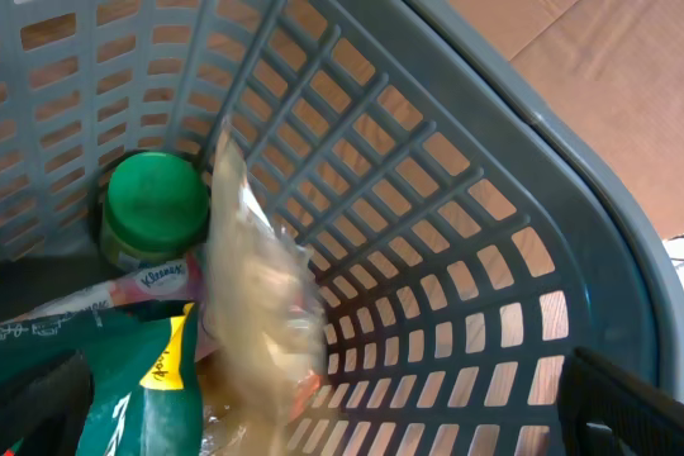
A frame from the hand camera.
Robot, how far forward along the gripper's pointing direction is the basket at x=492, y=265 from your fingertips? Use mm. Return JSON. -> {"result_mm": 129}
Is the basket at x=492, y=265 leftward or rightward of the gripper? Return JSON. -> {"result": "right"}
